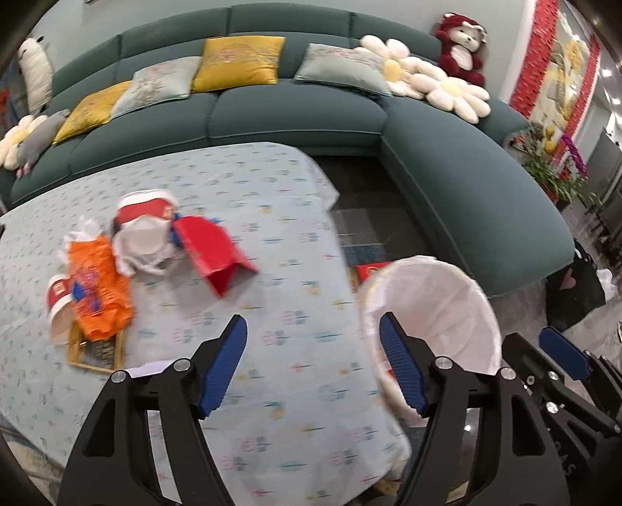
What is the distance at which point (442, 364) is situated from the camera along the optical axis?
0.229 feet

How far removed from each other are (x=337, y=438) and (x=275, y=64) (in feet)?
4.169

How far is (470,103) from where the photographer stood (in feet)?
3.110

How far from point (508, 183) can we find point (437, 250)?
37.6 cm

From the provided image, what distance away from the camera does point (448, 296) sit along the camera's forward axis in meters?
0.381

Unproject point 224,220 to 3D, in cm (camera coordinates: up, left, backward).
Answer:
(4.4, 12.0, -31.3)

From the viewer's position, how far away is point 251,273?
0.876ft

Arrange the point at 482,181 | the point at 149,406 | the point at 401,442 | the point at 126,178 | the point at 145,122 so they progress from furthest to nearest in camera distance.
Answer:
the point at 145,122
the point at 482,181
the point at 126,178
the point at 401,442
the point at 149,406

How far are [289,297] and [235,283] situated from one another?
6.3 centimetres

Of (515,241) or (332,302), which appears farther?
(515,241)

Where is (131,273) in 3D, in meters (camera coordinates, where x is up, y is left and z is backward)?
(-0.025, 0.214, -0.225)

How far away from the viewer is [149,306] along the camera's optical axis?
22.4 cm

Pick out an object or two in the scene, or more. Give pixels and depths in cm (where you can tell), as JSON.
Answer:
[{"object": "flat framed card", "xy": [97, 350]}, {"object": "light patterned cloth", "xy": [233, 187], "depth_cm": 35.9}, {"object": "small cup", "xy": [58, 308]}, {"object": "red folded box", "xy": [214, 249], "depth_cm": 22.3}, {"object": "white paper scrap", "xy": [150, 368]}, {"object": "red-and-white paper cup", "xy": [144, 209], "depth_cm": 24.5}]

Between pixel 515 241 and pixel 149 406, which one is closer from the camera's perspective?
pixel 149 406

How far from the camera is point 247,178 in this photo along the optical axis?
0.376 meters

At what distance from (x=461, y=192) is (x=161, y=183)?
0.701m

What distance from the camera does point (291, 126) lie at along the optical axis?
2.597 ft

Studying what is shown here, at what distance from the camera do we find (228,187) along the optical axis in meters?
0.357
